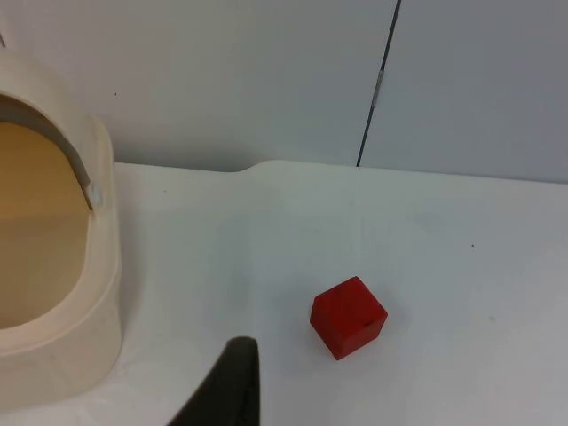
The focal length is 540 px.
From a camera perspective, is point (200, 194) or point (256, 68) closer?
point (256, 68)

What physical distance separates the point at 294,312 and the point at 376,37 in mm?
291

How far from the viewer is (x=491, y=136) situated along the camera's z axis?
25.43 inches

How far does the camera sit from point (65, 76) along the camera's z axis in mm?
612

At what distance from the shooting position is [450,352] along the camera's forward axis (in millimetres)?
539

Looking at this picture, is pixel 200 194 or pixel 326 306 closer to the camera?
pixel 326 306

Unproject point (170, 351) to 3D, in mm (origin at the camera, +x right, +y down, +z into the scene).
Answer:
(-108, 119, 521)

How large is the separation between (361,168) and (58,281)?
1.267 ft

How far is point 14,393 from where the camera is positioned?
17.23 inches

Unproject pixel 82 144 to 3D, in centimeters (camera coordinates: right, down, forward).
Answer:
(-16.0, -6.7, 43.3)

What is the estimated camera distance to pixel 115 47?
1.892ft

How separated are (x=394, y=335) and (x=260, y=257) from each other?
0.166 meters

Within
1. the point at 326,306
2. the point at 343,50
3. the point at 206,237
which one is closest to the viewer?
the point at 326,306

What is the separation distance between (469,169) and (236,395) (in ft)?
2.137

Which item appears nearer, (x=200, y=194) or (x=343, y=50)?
(x=343, y=50)

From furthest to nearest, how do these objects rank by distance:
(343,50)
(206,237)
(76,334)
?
(206,237), (343,50), (76,334)

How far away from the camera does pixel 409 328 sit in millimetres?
554

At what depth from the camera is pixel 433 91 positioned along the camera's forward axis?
1.960 feet

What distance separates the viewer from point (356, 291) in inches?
20.34

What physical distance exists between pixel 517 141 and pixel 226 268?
1.239ft

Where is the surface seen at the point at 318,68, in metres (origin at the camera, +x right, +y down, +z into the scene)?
(0.037, -0.172, 0.582)

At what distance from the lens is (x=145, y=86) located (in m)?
0.616

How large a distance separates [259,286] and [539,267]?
0.317 meters
